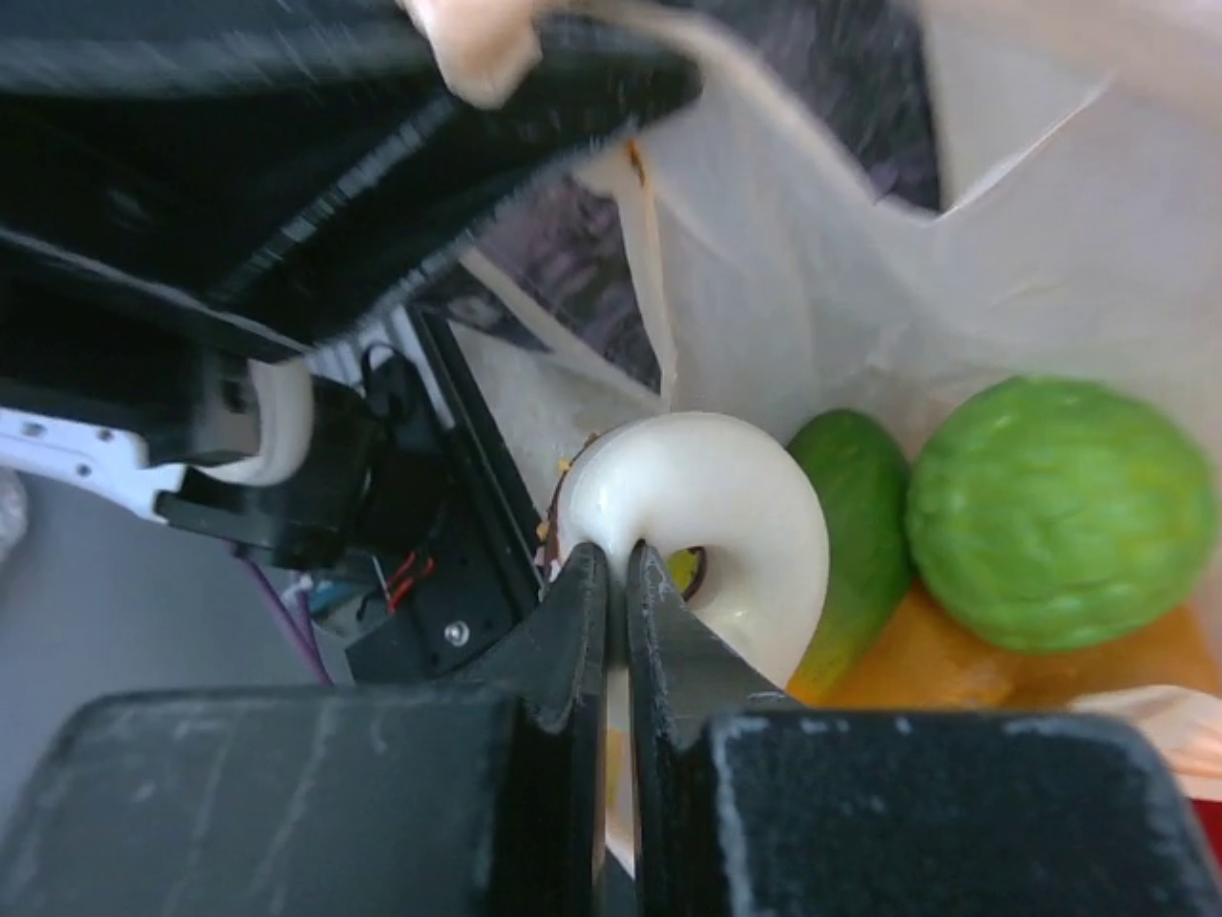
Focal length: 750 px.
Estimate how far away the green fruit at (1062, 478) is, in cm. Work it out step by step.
Real size ≈ 7.0 cm
Endpoints: (1062, 379), (1062, 650)
Size in pixels = 650 - 379 = 271 px
Depth = focal length · real size / size in pixels = 750 · 7.0 / 271 = 19.4 cm
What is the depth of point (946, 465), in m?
0.198
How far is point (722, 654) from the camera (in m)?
0.090
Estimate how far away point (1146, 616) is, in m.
0.180
